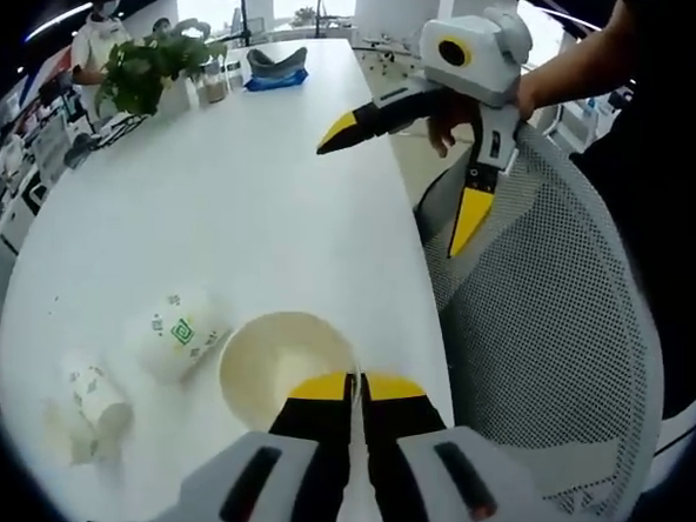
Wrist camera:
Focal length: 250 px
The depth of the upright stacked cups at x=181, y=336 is 15.8 cm.
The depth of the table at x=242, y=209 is 29.8 cm.
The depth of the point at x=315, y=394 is 8.8 cm.
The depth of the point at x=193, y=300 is 17.3 cm.
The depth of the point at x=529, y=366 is 17.3 cm.
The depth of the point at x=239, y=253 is 26.3 cm.
